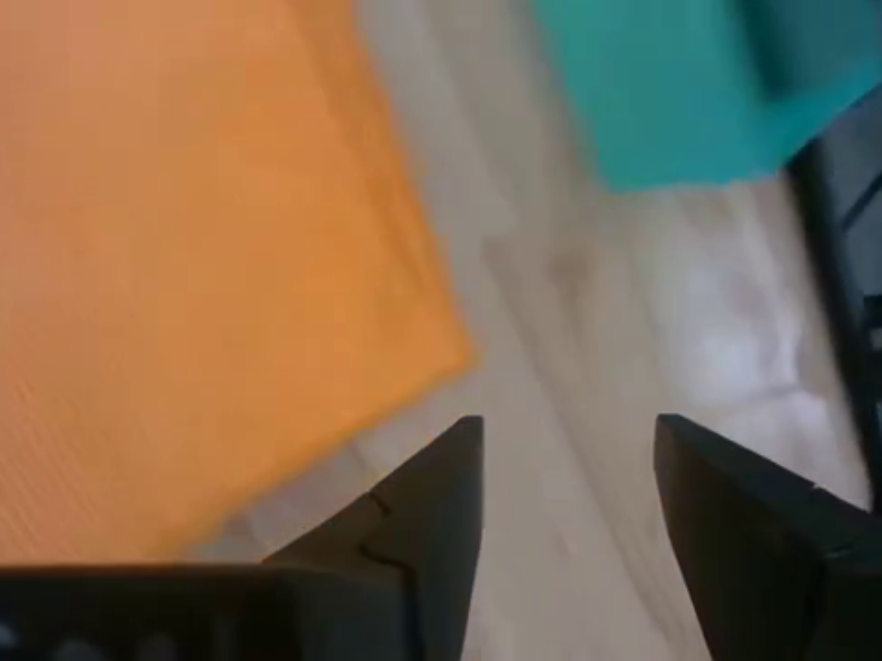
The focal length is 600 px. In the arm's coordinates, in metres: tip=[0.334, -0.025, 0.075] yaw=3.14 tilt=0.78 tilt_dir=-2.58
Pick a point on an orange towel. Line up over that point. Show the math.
Orange towel: pixel (190, 314)
Going straight down, the gripper lands at: (352, 399)
Offset right in the image ~ -0.044 m
Offset up in the image ~ 0.024 m
Image right, in the arm's axes = (cos(yaw), sin(yaw)) = (cos(3.14), sin(3.14)) = (-1.000, 0.002)
Image up, in the arm's axes = (-sin(yaw), cos(yaw)) = (-0.002, -1.000)
Move = offset right * image right + offset up * image up = -0.044 * (-1.000, 0.002) + 0.024 * (-0.002, -1.000) = (0.044, -0.024) m
Target = tip + move = (0.334, -0.025) + (0.044, -0.024) = (0.378, -0.049) m
Distance to move = sqrt(0.044**2 + (-0.024)**2) = 0.050 m
Lined up to begin with (within 0.02 m)? 0.050 >= 0.02, so no
